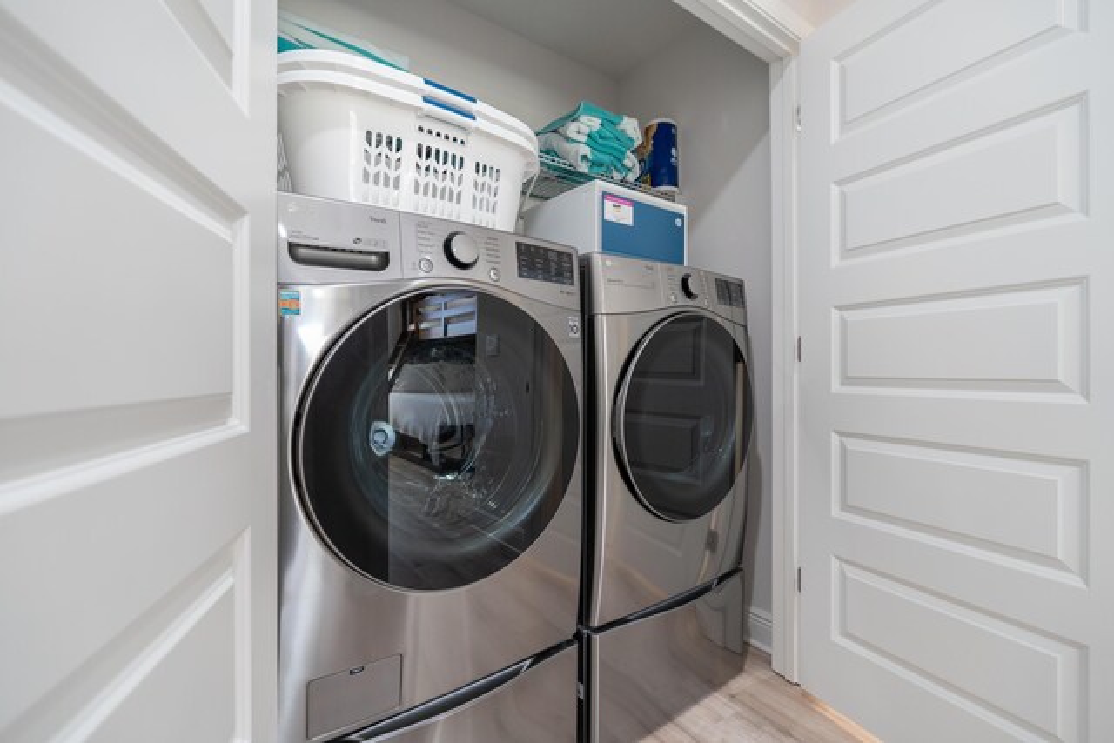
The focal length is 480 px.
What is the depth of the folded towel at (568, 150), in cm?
157.1
